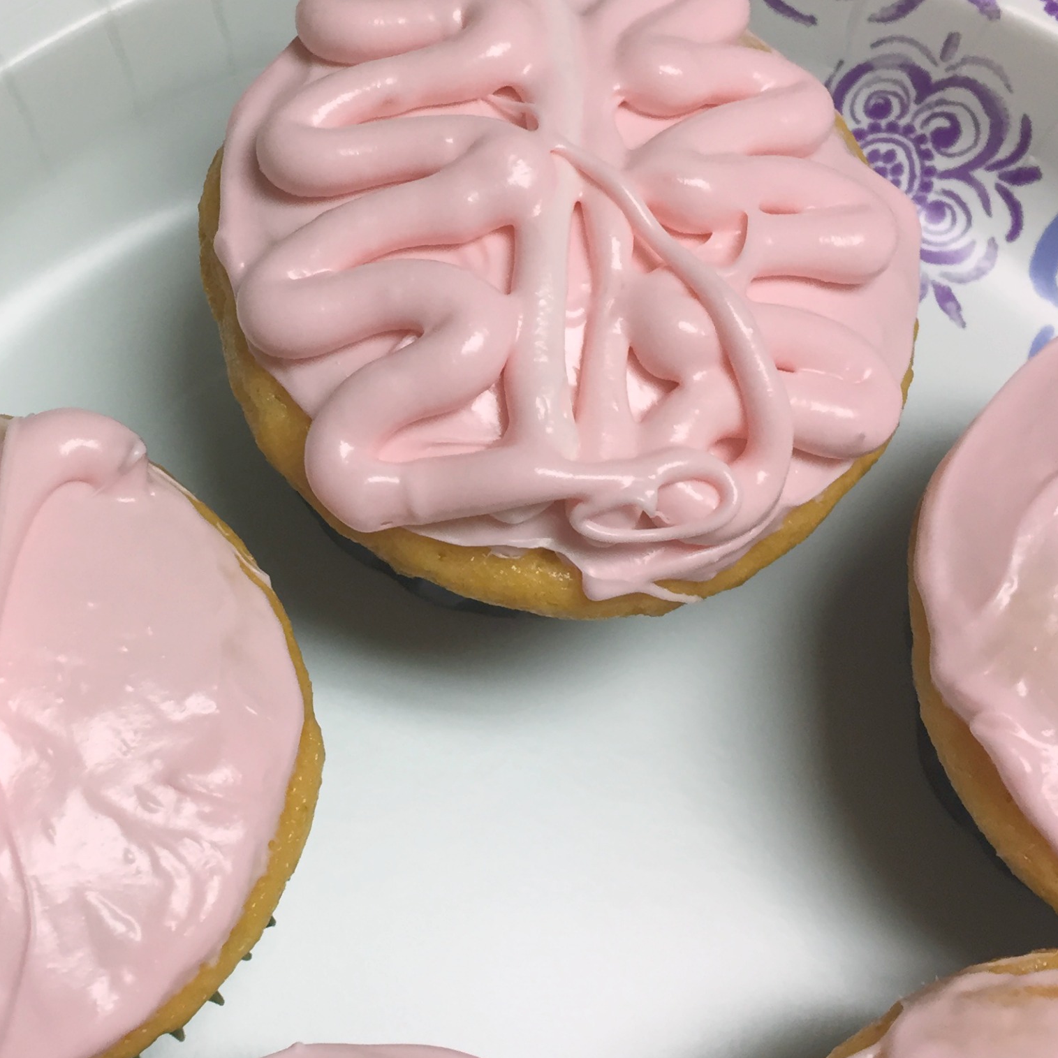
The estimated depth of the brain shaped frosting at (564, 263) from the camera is 19 cm.
